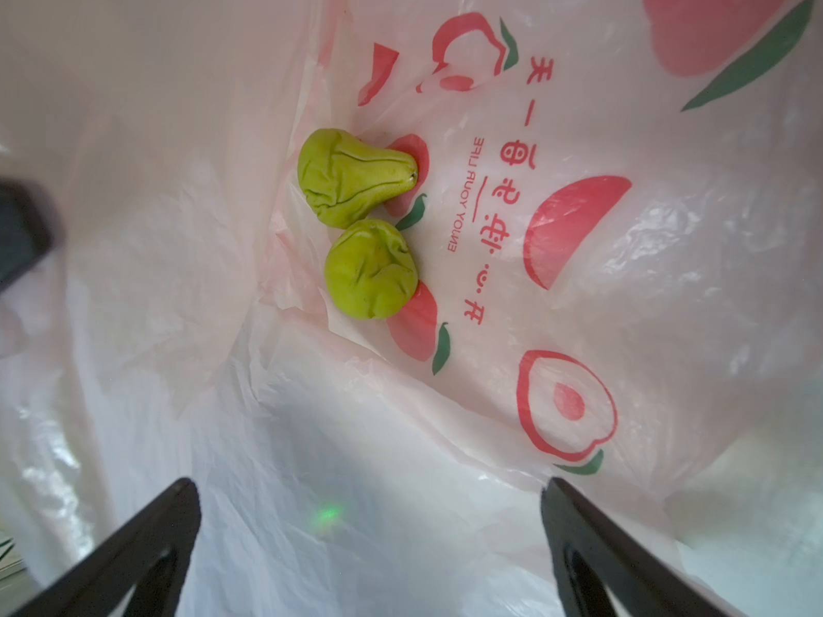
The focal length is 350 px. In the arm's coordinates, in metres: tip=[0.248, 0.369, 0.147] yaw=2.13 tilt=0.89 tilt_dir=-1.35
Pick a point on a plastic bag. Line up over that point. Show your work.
Plastic bag: pixel (566, 390)
Going straight down, the gripper lands at: (564, 371)
Error right in the picture ≈ 0.002 m
Error up in the picture ≈ -0.010 m
Picture right, in the arm's axes = (cos(yaw), sin(yaw)) = (cos(2.13), sin(2.13)) = (-0.531, 0.848)
Picture up, in the arm's axes = (-sin(yaw), cos(yaw)) = (-0.848, -0.531)
Move = error right · picture right + error up · picture up = 0.002 · (-0.531, 0.848) + (-0.010) · (-0.848, -0.531) = (0.007, 0.007) m
Goal = tip + move = (0.248, 0.369) + (0.007, 0.007) = (0.255, 0.376) m
Length of the move = √(0.007² + 0.007²) = 0.010 m
Lined up before the move (within 0.02 m)? 0.010 < 0.02, so yes
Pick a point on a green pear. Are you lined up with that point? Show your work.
Green pear: pixel (350, 175)
Going straight down, the gripper lands at: (564, 371)
Error right in the picture ≈ -0.127 m
Error up in the picture ≈ 0.101 m
Picture right, in the arm's axes = (cos(yaw), sin(yaw)) = (cos(2.13), sin(2.13)) = (-0.531, 0.848)
Picture up, in the arm's axes = (-sin(yaw), cos(yaw)) = (-0.848, -0.531)
Move = error right · picture right + error up · picture up = -0.127 · (-0.531, 0.848) + 0.101 · (-0.848, -0.531) = (-0.018, -0.161) m
Goal = tip + move = (0.248, 0.369) + (-0.018, -0.161) = (0.230, 0.208) m
Length of the move = √((-0.018)² + (-0.161)²) = 0.162 m
Lined up (within 0.02 m)? 0.162 ≥ 0.02, so no
